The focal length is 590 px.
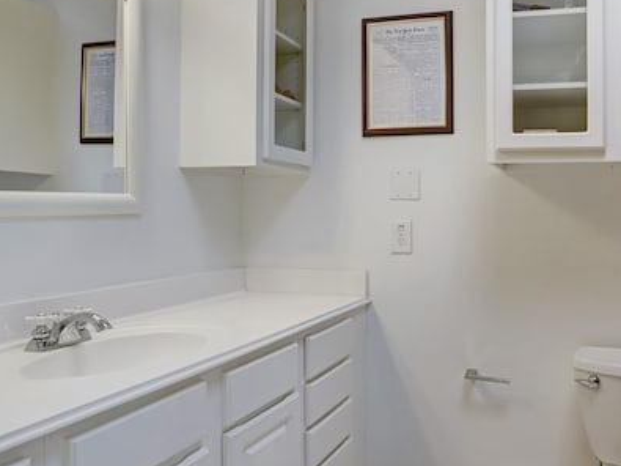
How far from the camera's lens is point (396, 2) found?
7.65ft

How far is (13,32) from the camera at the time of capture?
1.52 m

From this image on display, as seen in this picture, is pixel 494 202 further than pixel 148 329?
Yes

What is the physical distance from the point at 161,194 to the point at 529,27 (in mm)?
1345

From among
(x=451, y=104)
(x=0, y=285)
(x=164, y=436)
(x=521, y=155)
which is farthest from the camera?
(x=451, y=104)

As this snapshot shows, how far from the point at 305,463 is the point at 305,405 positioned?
0.56 ft

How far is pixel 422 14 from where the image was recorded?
228 centimetres

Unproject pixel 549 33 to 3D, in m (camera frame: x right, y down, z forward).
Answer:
(0.78, -0.65, 1.87)

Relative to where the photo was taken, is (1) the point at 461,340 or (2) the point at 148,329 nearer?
(2) the point at 148,329

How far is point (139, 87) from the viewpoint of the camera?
75.6 inches

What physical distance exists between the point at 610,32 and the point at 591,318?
39.2 inches

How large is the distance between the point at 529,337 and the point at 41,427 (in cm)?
175

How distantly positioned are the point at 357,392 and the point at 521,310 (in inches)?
27.3

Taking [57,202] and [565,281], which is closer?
[57,202]

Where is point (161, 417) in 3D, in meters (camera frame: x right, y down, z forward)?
(-0.29, 0.36, 1.19)

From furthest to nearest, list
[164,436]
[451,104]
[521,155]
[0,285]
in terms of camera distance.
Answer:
[451,104] → [521,155] → [0,285] → [164,436]

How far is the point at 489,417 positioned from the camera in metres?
2.25

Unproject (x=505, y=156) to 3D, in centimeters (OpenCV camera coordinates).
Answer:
(64, -25, 190)

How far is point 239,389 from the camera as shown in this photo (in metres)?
1.46

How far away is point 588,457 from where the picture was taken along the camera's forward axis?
2.13m

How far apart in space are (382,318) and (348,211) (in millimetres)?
453

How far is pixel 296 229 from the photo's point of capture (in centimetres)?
250

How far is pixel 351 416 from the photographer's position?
2.21 m
